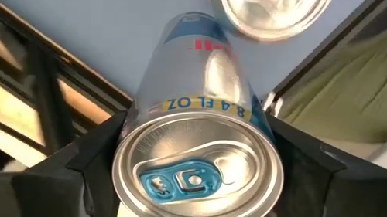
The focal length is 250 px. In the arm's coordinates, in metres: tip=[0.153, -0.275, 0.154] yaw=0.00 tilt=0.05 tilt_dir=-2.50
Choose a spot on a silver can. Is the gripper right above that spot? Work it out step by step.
Silver can: at (200, 94)
Spot straight below the gripper: (190, 124)
Offset right in the image ≈ 0.001 m
Offset up in the image ≈ 0.025 m
Image right, in the arm's axes = (cos(yaw), sin(yaw)) = (cos(0.00), sin(0.00)) = (1.000, 0.000)
Image up, in the arm's axes = (-sin(yaw), cos(yaw)) = (0.000, 1.000)
Move = offset right · image right + offset up · image up = 0.001 · (1.000, 0.000) + 0.025 · (0.000, 1.000) = (0.001, 0.025) m
New position = tip + move = (0.153, -0.275) + (0.001, 0.025) = (0.154, -0.250) m
Length of the move = √(0.001² + 0.025²) = 0.025 m
Lined up (within 0.02 m)? 0.025 ≥ 0.02, so no
